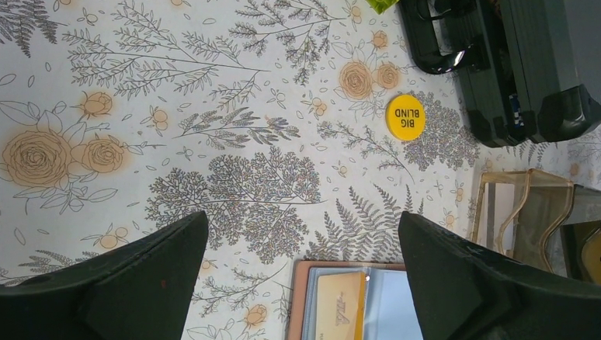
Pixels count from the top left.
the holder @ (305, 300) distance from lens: 0.311m
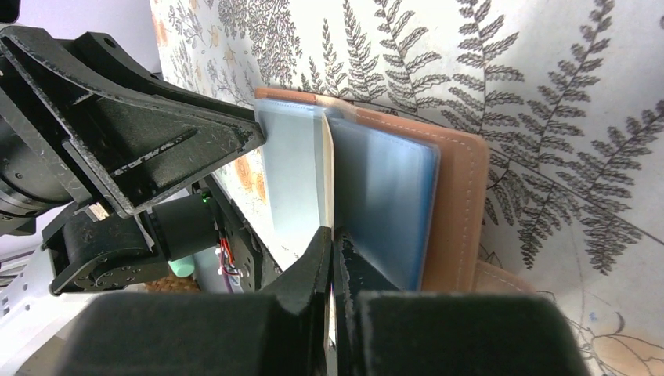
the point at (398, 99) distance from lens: 0.127m
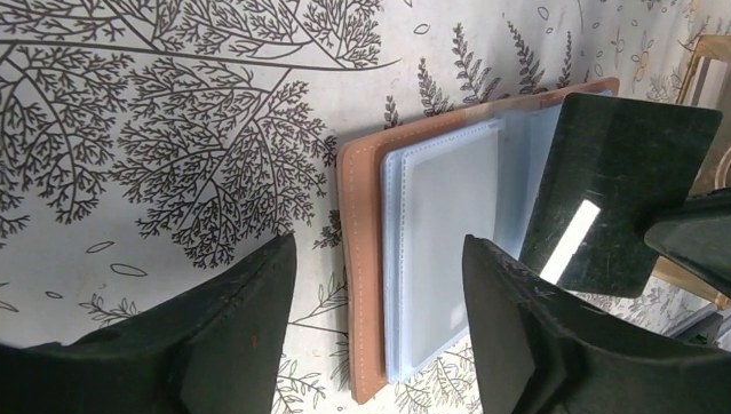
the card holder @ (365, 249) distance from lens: 0.164m
